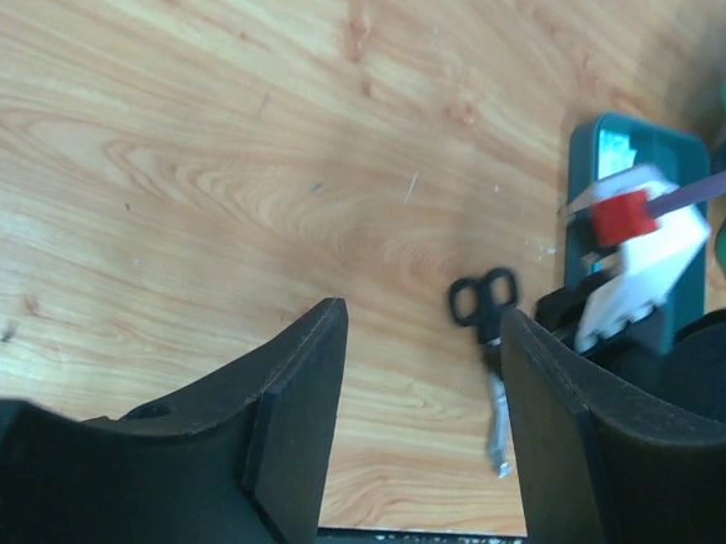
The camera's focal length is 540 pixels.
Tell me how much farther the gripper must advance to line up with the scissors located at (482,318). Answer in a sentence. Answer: Projected onto the approach axis, the distance from the fingertips to the scissors located at (482,318) comes to 0.12 m.
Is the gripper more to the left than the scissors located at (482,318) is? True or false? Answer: True.
